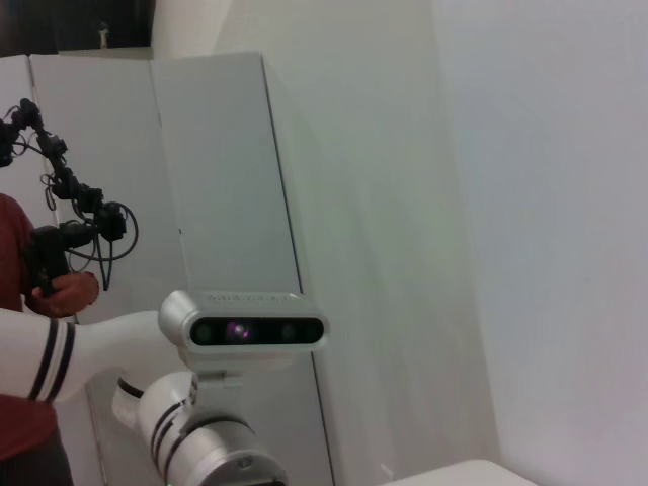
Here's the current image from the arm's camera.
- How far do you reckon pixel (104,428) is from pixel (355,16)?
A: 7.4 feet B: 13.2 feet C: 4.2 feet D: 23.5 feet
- C
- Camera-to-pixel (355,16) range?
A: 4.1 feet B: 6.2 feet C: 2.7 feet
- A
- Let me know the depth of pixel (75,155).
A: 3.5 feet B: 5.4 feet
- B
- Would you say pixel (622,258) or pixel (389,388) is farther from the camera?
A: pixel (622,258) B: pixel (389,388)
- B
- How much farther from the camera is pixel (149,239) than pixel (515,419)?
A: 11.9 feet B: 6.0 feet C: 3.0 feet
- C
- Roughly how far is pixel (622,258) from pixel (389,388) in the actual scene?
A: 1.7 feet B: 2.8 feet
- B
